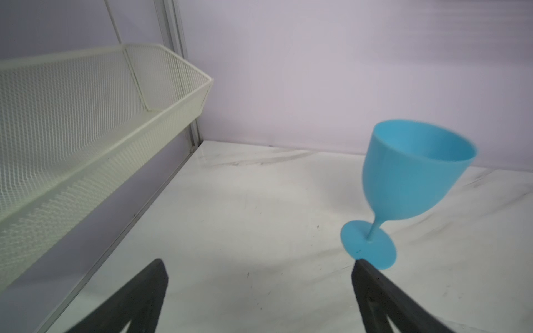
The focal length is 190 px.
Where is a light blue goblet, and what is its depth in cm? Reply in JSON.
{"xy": [419, 157], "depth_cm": 15.9}
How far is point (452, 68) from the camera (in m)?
0.36
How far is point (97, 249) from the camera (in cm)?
26.6
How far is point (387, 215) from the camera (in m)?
0.22
